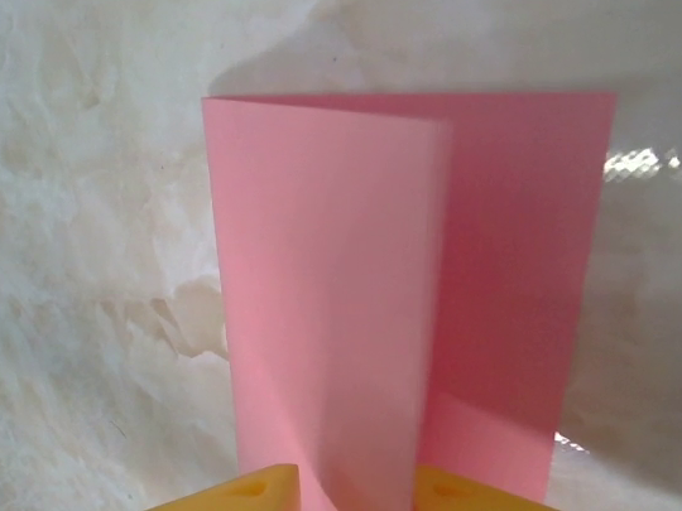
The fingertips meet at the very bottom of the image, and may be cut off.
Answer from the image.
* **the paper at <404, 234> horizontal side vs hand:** Right.
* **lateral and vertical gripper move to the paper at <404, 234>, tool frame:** 1 cm to the right, then 4 cm up.
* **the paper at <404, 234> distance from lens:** 9 cm.
